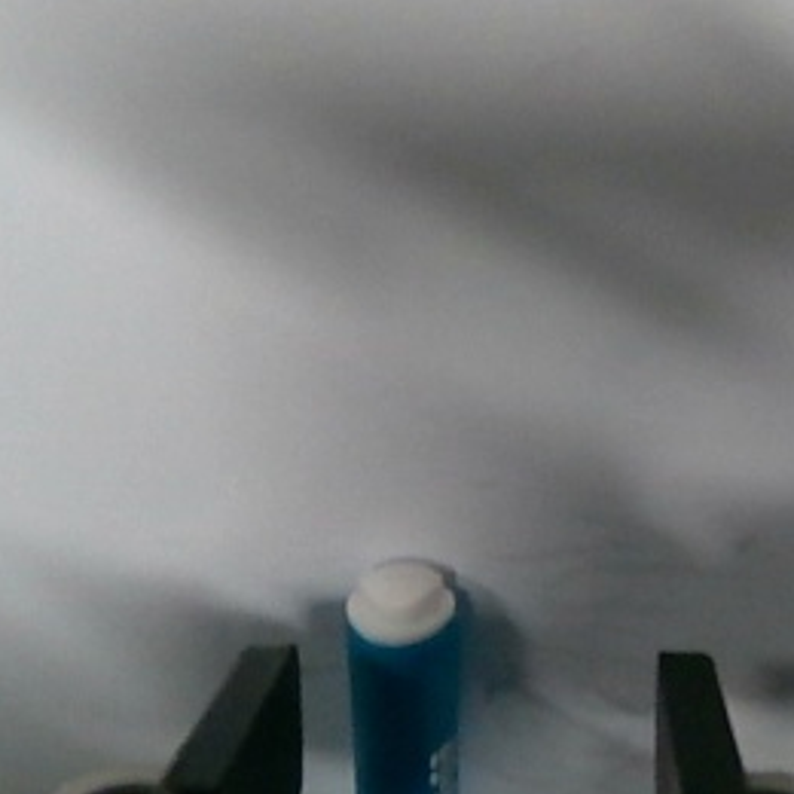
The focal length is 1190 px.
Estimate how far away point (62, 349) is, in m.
0.169
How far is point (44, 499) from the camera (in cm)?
17.5
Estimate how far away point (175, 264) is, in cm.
16.4
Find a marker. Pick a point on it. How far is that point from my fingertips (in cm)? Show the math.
Where the fingertips would meet: pixel (485, 719), depth ≈ 16.4 cm
Marker: pixel (401, 777), depth ≈ 16.8 cm
Forward = object depth - fingertip depth = 16.8 - 16.4 = 0.4 cm
Right of the fingertips ≈ -1.2 cm
Down from the fingertips ≈ 1.0 cm
Straight-line distance = √(forward² + right² + down²) = √(0.4² + (-1.2)² + 1.0²) = 1.6 cm
